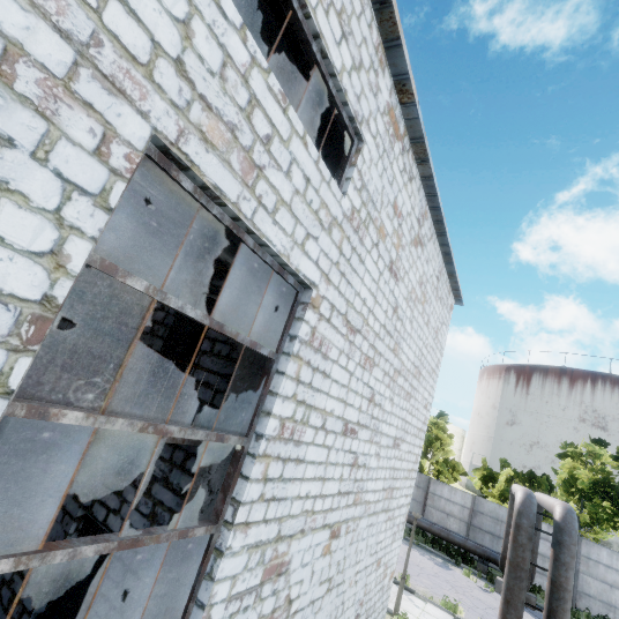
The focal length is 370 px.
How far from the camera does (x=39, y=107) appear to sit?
6.43 feet

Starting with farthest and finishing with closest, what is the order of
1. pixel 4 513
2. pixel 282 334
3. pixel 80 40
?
pixel 4 513 > pixel 282 334 > pixel 80 40

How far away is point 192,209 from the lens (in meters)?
4.00

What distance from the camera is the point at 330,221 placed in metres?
5.13

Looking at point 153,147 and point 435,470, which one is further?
point 435,470

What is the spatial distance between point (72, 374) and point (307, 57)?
18.6ft

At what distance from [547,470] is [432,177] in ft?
292

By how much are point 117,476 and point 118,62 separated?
6337 millimetres

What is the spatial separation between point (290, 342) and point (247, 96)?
9.53 ft

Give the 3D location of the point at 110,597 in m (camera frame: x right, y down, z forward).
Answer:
(-2.94, 4.21, 5.55)

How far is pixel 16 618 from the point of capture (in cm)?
611

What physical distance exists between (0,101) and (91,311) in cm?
750

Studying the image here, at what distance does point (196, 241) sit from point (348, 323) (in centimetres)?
284

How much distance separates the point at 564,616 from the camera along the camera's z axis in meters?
11.1

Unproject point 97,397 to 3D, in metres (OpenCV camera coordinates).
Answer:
(-3.05, 1.25, 5.22)

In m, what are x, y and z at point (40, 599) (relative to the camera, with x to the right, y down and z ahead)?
(-4.40, 4.71, 6.10)

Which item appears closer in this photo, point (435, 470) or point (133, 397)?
point (133, 397)

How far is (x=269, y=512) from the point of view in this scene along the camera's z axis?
4992mm

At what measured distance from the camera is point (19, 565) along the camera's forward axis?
8.19ft

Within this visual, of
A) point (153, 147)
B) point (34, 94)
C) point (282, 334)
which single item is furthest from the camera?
point (282, 334)

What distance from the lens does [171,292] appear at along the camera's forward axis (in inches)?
293

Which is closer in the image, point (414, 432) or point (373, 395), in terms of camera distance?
point (373, 395)

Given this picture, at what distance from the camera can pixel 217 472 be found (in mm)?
5098
